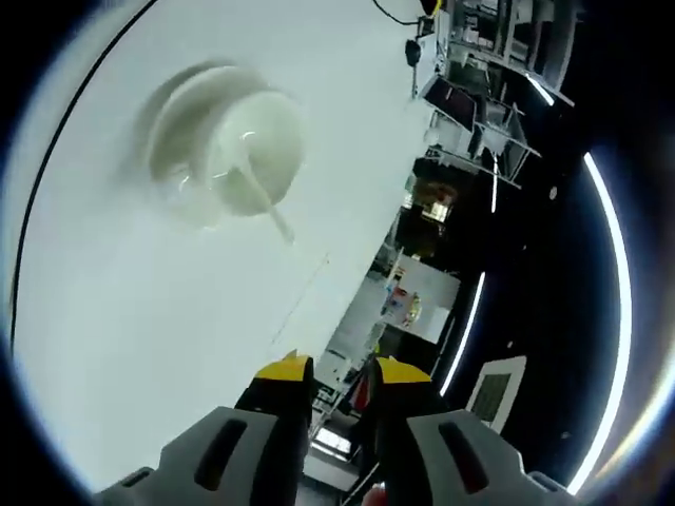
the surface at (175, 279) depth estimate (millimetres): 184
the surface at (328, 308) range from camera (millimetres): 770
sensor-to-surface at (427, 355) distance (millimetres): 4882
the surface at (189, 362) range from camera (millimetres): 230
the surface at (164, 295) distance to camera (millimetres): 173
